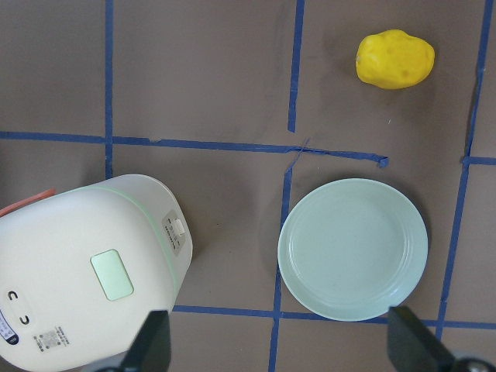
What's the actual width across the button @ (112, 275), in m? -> About 0.027 m.
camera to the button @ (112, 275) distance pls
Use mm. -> About 321 mm.
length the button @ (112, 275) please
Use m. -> About 0.045 m.
